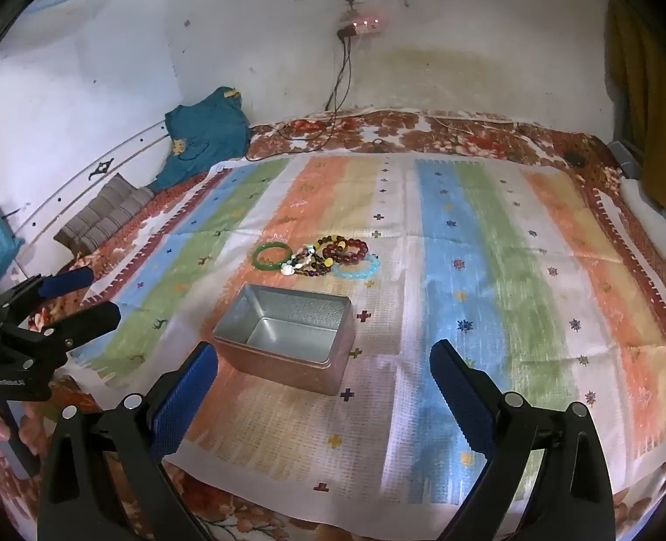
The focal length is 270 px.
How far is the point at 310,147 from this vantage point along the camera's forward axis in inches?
34.39

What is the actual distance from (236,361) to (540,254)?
52.4 centimetres

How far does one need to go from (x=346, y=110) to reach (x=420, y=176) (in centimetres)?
57.6

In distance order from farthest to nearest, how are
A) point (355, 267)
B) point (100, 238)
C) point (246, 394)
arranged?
point (100, 238) > point (355, 267) > point (246, 394)

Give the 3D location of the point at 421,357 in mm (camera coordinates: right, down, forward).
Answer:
(104, 102, 291)

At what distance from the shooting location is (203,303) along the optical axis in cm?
40.1

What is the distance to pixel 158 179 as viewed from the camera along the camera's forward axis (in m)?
0.868

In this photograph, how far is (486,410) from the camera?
0.209 ft

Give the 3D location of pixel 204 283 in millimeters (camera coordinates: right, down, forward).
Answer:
(-229, 22, 440)

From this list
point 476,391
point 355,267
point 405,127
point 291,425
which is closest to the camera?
point 476,391

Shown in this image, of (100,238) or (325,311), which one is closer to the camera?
(325,311)

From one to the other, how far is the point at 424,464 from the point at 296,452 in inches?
5.00

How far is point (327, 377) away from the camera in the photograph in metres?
0.250

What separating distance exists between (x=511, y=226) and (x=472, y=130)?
0.536m

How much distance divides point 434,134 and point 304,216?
0.605 m

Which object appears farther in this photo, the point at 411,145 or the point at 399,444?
the point at 411,145

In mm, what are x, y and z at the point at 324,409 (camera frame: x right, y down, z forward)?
(-9, 149, 262)

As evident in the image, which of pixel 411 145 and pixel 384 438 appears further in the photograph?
pixel 411 145

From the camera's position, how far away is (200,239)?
1.813 feet

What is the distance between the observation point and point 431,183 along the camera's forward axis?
597 millimetres

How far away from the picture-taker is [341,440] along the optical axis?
0.228 metres

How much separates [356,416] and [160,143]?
4.472 ft

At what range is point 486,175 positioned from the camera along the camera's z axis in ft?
2.019
